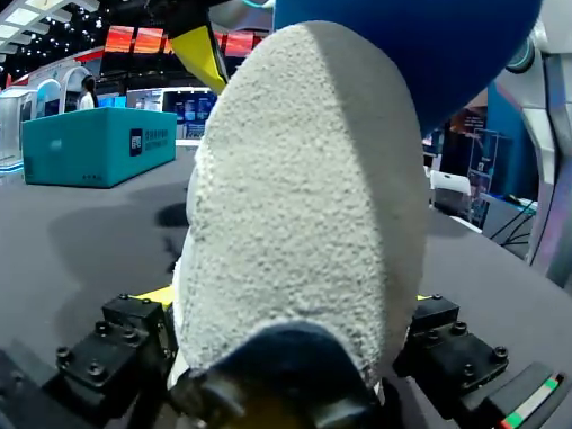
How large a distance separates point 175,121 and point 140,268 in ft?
1.913

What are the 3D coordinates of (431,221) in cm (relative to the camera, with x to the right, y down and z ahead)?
(23.4, 1.4, 33.3)

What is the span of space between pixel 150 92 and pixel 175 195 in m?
5.294

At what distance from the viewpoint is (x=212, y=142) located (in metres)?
0.055

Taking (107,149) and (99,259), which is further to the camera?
(107,149)

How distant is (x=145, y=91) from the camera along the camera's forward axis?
157.67 inches

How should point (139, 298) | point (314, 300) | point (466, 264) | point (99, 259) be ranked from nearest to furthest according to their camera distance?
point (314, 300) < point (139, 298) < point (99, 259) < point (466, 264)

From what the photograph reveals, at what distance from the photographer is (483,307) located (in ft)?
0.431

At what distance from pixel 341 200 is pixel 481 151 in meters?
2.553

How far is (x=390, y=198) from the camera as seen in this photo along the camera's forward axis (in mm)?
51

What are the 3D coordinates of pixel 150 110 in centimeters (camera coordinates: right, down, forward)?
(-30.6, -22.6, 43.4)

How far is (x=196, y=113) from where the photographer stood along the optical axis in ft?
14.795

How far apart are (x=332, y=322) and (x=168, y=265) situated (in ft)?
0.526

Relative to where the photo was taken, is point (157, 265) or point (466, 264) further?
point (466, 264)

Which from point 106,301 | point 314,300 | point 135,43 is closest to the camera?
point 314,300

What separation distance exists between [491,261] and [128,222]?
16.73 inches

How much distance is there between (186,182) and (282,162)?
410 mm

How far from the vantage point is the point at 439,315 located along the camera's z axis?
65 millimetres

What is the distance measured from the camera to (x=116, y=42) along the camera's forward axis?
324.6 centimetres

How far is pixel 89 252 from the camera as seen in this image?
0.512 feet

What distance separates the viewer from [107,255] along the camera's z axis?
0.161 m

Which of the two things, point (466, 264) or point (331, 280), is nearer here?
point (331, 280)

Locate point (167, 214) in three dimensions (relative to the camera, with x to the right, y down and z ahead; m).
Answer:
(-0.143, 0.001, 0.263)
